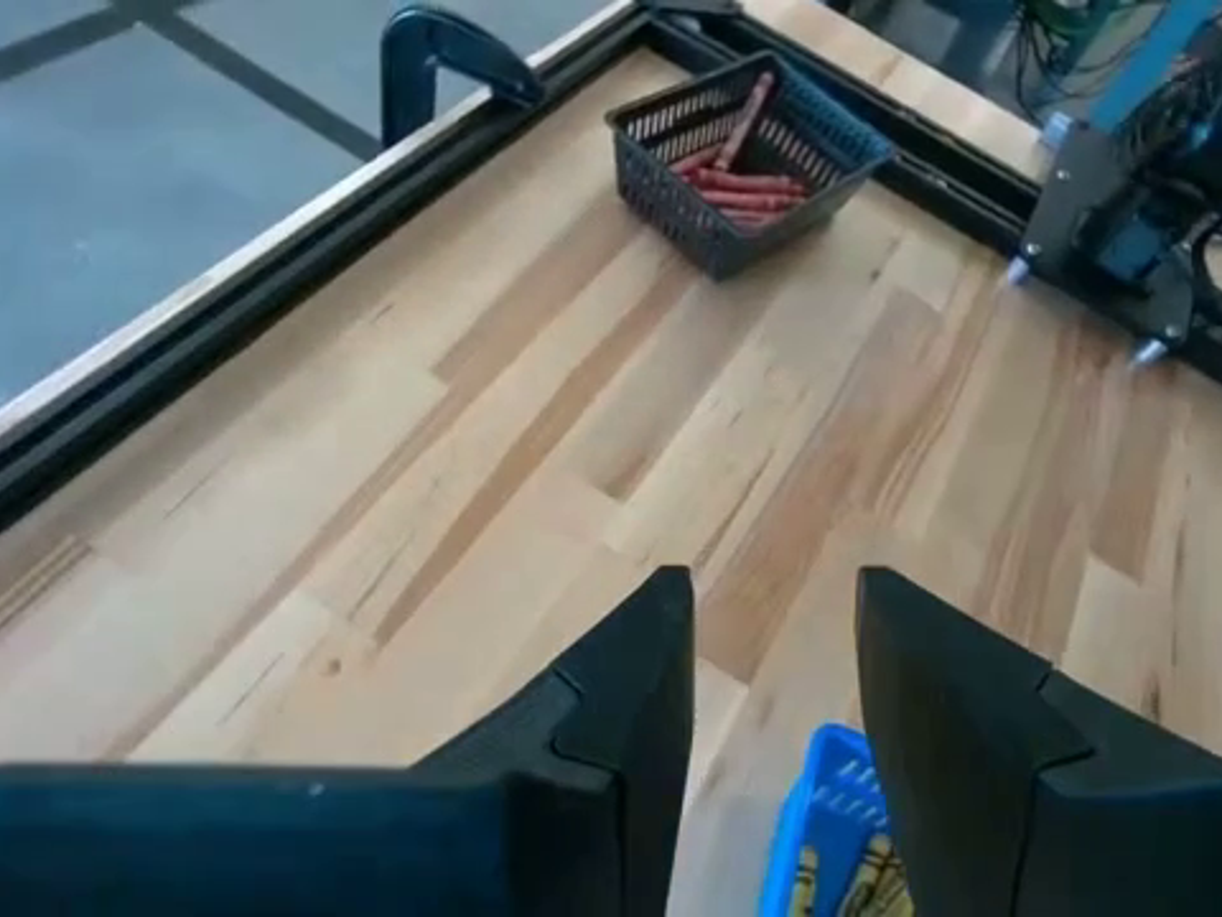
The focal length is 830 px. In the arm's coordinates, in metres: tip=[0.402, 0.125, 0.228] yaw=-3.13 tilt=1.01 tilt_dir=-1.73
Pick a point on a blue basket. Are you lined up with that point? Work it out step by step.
Blue basket: at (836, 816)
Where the gripper would land if lowered vertically: (570, 899)
Gap right in the picture ≈ 0.101 m
Gap up in the picture ≈ 0.032 m
Picture right, in the arm's axes = (cos(yaw), sin(yaw)) = (cos(-3.13), sin(-3.13)) = (-1.000, -0.012)
Picture up, in the arm's axes = (-sin(yaw), cos(yaw)) = (0.012, -1.000)
Move = gap right · picture right + gap up · picture up = 0.101 · (-1.000, -0.012) + 0.032 · (0.012, -1.000) = (-0.101, -0.033) m
New position = tip + move = (0.402, 0.125) + (-0.101, -0.033) = (0.301, 0.092) m
Length of the move = √((-0.101)² + (-0.033)²) = 0.106 m
Lined up (within 0.02 m)? 0.106 ≥ 0.02, so no
